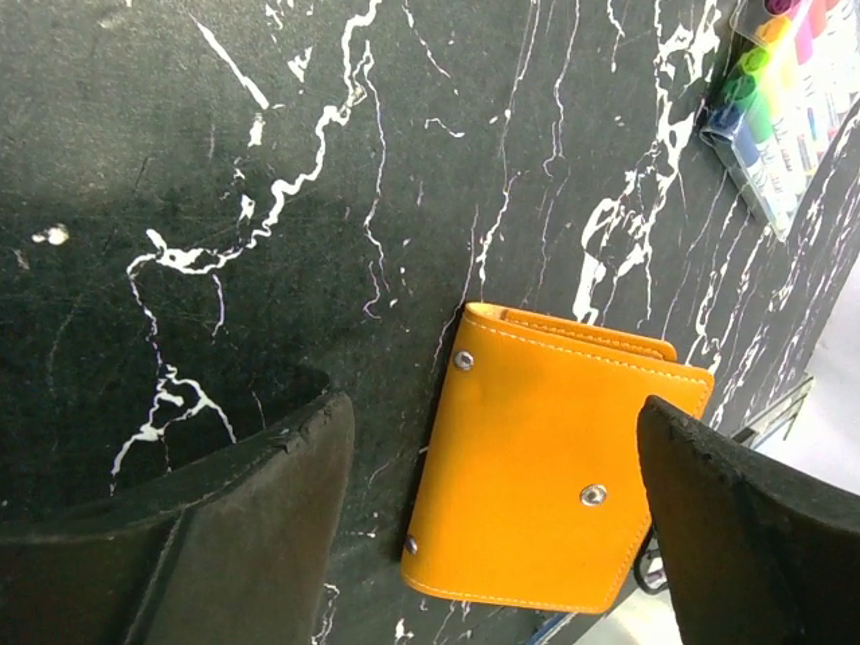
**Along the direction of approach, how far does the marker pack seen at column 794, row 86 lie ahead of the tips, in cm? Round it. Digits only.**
16

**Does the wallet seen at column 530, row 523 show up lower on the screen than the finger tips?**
yes

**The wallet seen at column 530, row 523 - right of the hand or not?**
yes

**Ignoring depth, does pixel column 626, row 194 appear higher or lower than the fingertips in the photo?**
higher

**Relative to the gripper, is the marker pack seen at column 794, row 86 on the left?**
no

